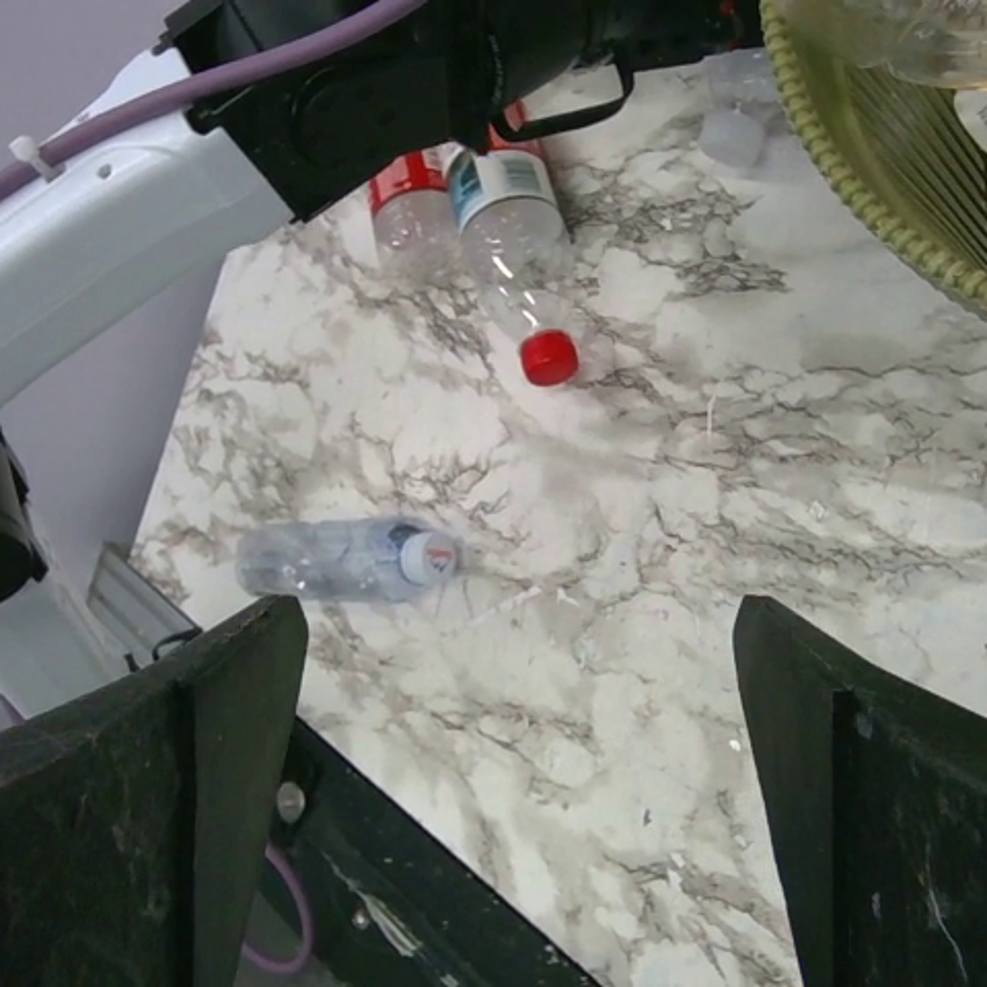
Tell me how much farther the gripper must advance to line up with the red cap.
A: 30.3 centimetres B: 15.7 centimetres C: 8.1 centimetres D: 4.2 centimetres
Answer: A
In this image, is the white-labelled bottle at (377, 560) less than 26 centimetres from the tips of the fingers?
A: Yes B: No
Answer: B
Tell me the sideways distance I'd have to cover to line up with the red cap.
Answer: 0.5 centimetres to the right
